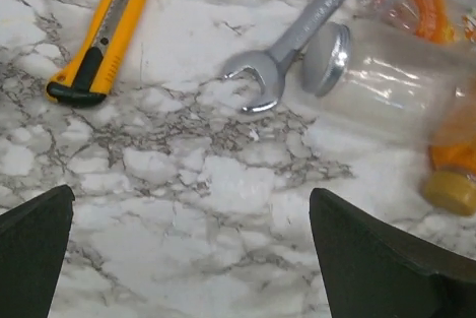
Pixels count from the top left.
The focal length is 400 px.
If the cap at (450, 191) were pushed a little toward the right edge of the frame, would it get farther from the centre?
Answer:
Yes.
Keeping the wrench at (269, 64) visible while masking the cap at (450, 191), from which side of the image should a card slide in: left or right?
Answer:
Right.
